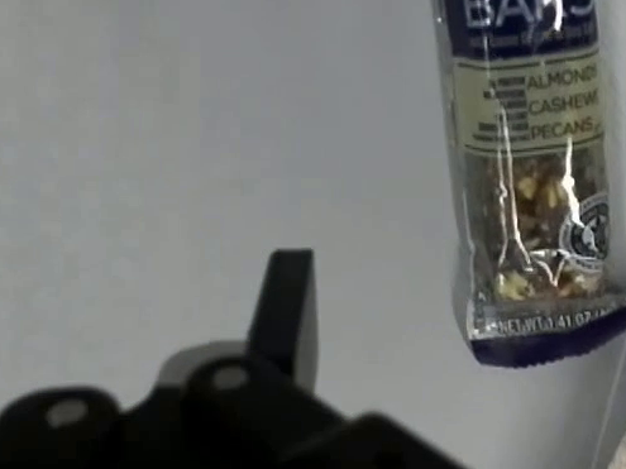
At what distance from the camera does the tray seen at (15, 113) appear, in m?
The camera is 0.243m from the tray seen at (15, 113).
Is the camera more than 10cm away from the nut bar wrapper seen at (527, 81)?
yes
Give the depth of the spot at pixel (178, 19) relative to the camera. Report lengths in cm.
Estimated at 23.0cm.
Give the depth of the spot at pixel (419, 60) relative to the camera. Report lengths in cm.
22.8cm, roughly.
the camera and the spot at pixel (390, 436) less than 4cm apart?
no
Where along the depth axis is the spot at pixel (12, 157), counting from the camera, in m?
I'd estimate 0.248m.
